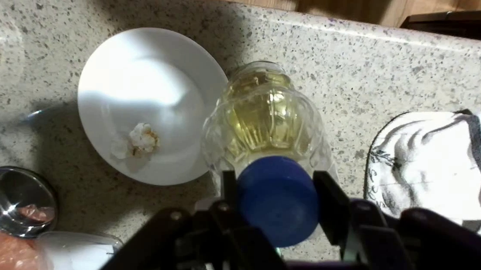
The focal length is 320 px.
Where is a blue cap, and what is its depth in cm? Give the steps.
Position in the image: (278, 204)
Opposite edges: (247, 165), (312, 233)
Size in pixels = sqrt((312 - 247)**2 + (233 - 165)**2) = 94 px
Real size ~ 4.6 cm
Depth = focal length * real size / size in pixels = 320 * 4.6 / 94 = 15.7 cm
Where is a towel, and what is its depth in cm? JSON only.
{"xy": [429, 168], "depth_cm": 40.0}
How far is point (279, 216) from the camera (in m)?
0.15
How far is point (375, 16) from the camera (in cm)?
116.4
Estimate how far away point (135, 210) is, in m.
0.53
